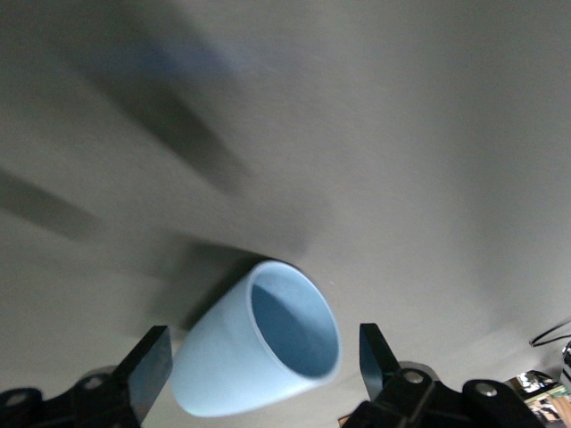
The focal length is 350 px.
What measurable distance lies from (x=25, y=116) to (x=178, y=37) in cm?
6.3

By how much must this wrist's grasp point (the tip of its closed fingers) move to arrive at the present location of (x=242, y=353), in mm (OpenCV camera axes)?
(-15, 12, 23)

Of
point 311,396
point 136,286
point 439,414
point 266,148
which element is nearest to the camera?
point 439,414

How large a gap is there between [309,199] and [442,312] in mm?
290

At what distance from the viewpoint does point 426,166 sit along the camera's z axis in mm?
209

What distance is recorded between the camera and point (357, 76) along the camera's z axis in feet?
0.497

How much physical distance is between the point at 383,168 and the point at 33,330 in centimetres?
23.3

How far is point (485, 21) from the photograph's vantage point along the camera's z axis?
151 mm

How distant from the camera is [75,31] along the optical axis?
11.1 cm

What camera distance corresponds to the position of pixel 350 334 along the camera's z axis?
1.207 ft

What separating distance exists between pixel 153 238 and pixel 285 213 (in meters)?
0.074

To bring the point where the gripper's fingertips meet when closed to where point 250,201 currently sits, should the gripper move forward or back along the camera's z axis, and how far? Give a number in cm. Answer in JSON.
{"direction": "forward", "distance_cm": 2.2}

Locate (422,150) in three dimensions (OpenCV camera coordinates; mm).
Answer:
(77, -39, 197)

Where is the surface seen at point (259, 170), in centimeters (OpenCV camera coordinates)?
(-1.5, -2.4, 17.3)

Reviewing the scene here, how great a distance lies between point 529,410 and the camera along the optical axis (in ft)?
0.299

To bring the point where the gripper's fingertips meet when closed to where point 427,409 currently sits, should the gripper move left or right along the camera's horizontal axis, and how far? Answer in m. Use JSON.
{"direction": "right", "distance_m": 0.049}

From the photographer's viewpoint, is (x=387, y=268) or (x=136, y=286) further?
(x=387, y=268)

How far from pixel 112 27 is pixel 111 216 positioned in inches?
3.43

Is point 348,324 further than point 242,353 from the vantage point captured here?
Yes

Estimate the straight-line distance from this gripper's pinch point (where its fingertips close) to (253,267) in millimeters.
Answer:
73

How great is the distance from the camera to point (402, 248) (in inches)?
10.62

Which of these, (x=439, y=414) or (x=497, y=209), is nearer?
(x=439, y=414)

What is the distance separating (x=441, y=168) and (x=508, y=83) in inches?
2.21

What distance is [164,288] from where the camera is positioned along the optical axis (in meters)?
0.219

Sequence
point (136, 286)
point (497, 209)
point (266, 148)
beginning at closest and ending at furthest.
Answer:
point (266, 148), point (136, 286), point (497, 209)

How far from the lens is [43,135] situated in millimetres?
131

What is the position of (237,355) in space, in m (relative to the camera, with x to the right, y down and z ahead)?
(-0.028, 0.076, 0.189)
